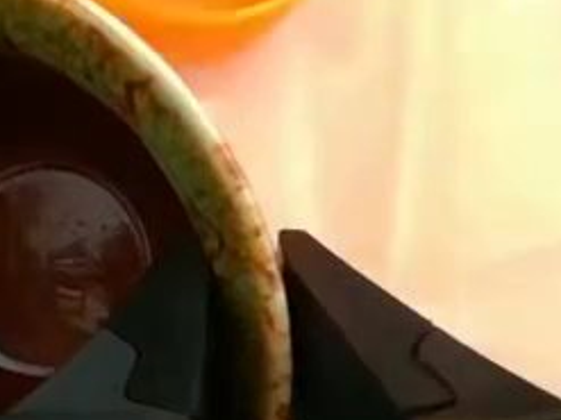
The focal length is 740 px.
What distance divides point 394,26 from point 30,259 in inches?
6.69

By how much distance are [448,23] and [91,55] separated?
0.221m

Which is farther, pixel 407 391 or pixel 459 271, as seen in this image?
pixel 459 271

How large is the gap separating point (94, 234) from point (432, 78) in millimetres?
162

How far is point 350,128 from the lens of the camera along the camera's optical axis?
0.279 meters

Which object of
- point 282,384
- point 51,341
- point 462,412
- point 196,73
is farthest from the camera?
point 196,73

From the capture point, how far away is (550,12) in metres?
0.288

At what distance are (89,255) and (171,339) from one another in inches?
4.04

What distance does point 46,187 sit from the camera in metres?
0.166

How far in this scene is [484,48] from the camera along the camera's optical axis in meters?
0.285

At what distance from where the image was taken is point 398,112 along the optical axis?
28.1cm

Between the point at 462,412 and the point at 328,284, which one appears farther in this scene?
the point at 328,284

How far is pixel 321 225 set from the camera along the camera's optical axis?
27.8 centimetres

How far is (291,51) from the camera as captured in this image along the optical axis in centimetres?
27.4

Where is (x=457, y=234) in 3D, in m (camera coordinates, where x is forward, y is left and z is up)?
(0.287, -0.064, -0.008)

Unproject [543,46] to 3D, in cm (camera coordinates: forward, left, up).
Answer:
(28.9, -9.8, 6.2)

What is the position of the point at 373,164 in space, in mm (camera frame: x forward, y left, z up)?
(281, -33, 17)

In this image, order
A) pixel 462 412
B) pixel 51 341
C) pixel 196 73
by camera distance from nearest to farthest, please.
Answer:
pixel 462 412
pixel 51 341
pixel 196 73

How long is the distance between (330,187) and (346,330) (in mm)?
203

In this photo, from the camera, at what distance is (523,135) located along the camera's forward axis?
0.289m

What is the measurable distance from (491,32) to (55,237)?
0.625 feet

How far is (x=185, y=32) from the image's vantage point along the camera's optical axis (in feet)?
0.605

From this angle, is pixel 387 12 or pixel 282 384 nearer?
pixel 282 384
